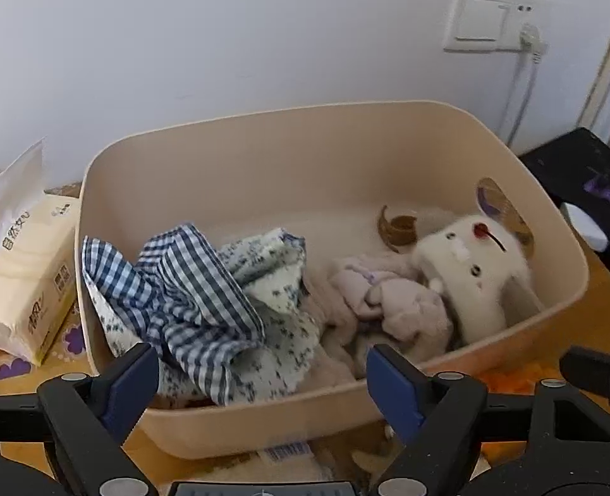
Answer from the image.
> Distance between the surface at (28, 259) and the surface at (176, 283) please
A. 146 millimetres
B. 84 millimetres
A
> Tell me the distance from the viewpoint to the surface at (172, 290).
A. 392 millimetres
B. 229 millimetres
B
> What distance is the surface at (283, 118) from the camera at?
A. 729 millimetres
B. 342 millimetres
B
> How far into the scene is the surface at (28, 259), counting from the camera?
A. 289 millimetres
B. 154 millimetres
A
